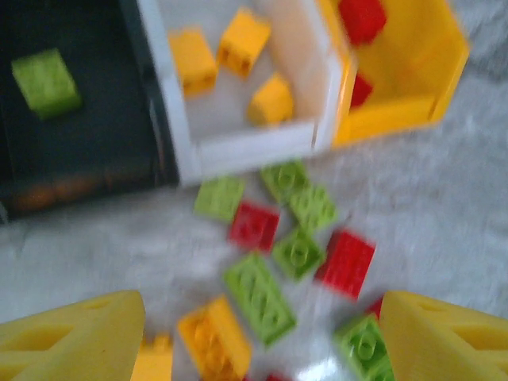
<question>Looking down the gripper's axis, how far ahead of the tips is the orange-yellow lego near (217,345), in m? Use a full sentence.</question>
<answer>The orange-yellow lego near (217,345) lies ahead of the gripper tips, along the gripper axis, by 0.071m.</answer>
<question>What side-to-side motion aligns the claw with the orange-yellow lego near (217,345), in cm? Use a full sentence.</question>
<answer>The TCP must translate sideways to align with the orange-yellow lego near (217,345), by 2.9cm left.</answer>
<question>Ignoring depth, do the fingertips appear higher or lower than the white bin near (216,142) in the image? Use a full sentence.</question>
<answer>The fingertips are lower in the image.</answer>
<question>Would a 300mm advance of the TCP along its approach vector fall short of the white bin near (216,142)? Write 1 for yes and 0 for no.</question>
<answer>0</answer>
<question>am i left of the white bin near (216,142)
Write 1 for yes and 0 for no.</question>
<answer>0</answer>
